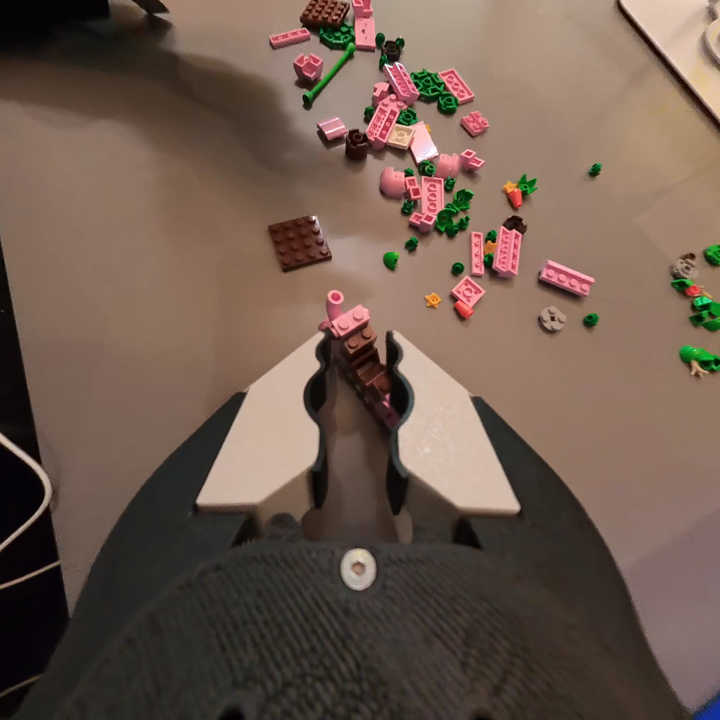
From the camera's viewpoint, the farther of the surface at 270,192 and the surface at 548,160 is the surface at 548,160.
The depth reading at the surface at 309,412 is 9 centimetres.
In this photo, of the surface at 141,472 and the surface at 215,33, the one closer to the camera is the surface at 141,472.
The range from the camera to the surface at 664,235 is 22 centimetres.
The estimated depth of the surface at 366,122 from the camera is 23 centimetres.
